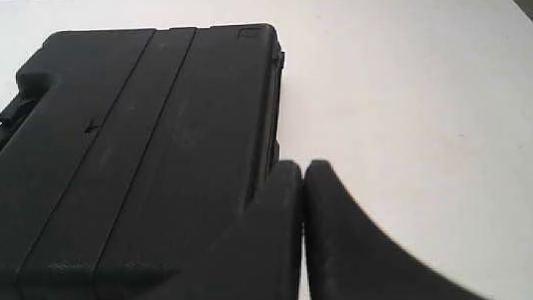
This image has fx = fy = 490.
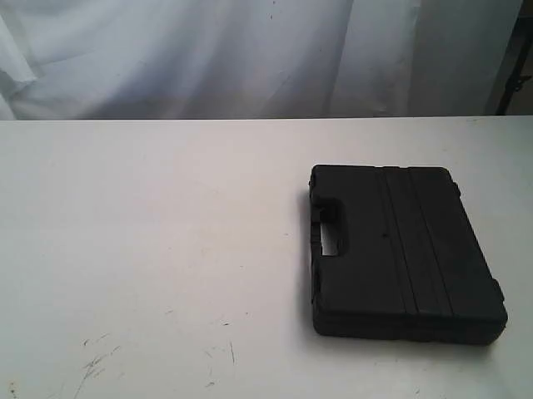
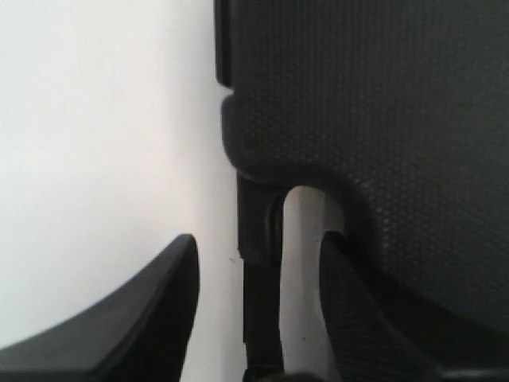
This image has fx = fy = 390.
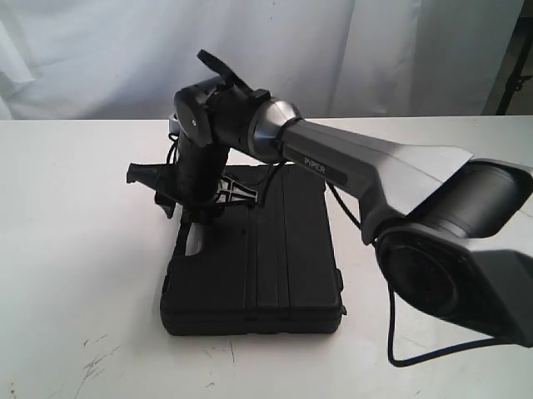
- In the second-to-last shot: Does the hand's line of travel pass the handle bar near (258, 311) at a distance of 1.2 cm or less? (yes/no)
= No.
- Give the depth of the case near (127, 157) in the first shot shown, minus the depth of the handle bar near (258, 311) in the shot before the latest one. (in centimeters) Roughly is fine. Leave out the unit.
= 16
